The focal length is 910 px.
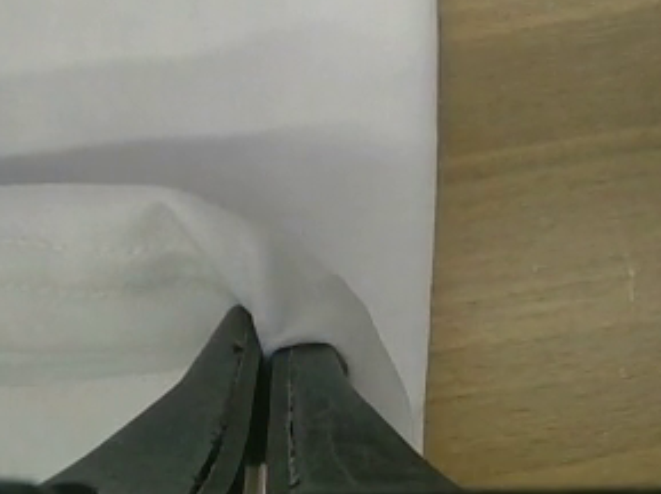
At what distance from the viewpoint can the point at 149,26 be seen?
0.555 ft

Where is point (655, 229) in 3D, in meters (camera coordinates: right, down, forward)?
(0.067, -0.004, 0.188)

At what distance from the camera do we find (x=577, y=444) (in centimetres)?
20.2

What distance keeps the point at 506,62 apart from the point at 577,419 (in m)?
0.08

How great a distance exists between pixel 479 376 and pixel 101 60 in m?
0.10

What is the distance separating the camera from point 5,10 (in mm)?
167

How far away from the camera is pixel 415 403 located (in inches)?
7.72

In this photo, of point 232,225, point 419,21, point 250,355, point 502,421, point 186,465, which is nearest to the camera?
point 186,465

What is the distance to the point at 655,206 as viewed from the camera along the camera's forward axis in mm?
186

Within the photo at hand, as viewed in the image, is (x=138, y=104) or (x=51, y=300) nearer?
(x=51, y=300)

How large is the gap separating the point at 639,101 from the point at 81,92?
110 mm

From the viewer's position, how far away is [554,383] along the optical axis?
19.7cm

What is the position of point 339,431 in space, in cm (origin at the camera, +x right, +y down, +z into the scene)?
(0.1, 1.8, 9.2)

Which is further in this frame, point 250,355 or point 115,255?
point 115,255

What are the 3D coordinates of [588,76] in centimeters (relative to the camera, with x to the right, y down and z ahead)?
(5.1, -3.4, 17.9)

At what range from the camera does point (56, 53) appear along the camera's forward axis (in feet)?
0.56

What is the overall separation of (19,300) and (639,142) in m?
0.12

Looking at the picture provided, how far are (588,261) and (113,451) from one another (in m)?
0.13

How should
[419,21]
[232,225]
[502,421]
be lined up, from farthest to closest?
[502,421], [419,21], [232,225]

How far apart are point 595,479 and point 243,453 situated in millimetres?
137

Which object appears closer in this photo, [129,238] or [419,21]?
[129,238]

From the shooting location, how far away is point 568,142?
183 mm

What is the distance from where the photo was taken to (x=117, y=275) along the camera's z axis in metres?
0.15
